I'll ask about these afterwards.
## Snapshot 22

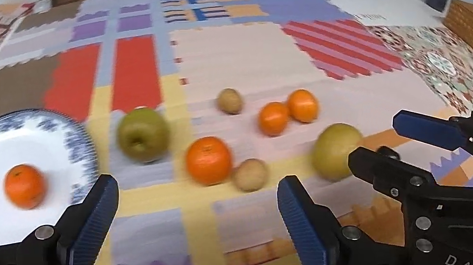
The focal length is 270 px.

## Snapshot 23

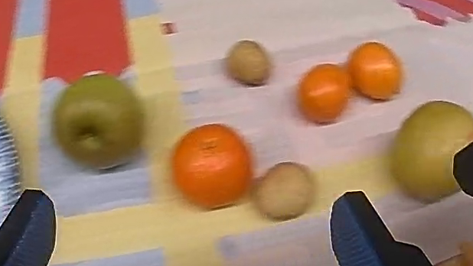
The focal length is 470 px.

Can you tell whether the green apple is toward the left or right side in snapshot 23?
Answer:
left
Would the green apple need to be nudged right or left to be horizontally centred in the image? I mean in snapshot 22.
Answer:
right
